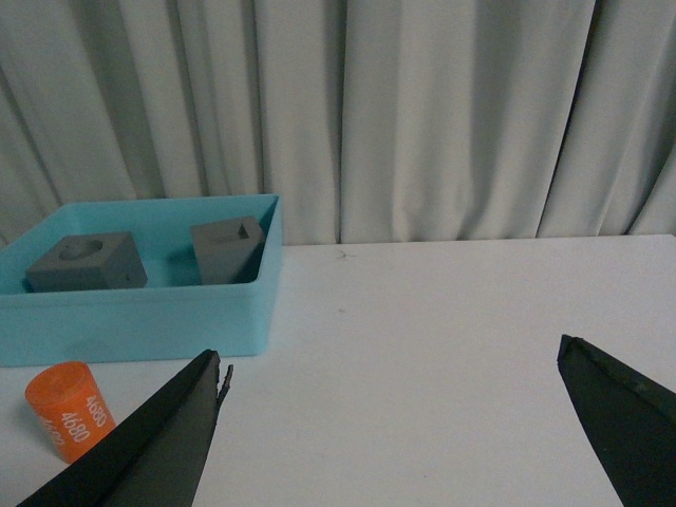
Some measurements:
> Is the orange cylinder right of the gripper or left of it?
left
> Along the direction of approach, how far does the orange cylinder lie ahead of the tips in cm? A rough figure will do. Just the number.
15
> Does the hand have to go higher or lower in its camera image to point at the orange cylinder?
down
